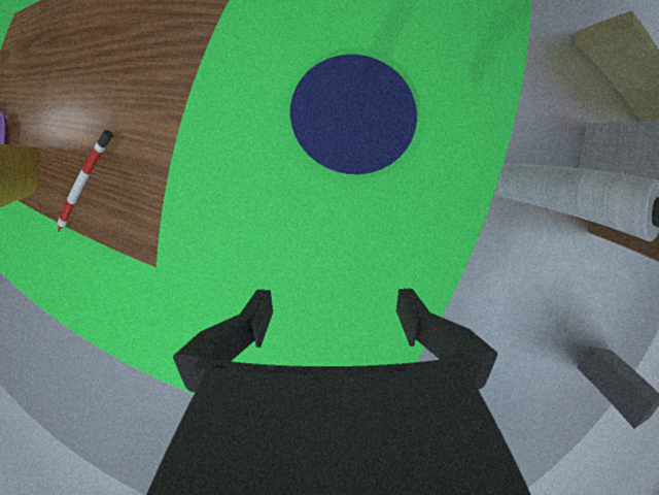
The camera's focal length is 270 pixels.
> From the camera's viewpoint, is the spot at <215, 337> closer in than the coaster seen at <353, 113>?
Yep.
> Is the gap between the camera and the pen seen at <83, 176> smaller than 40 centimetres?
Yep.
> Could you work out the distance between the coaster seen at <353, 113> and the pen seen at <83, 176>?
About 24.9 centimetres.
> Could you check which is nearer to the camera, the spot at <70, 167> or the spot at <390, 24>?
The spot at <390, 24>.
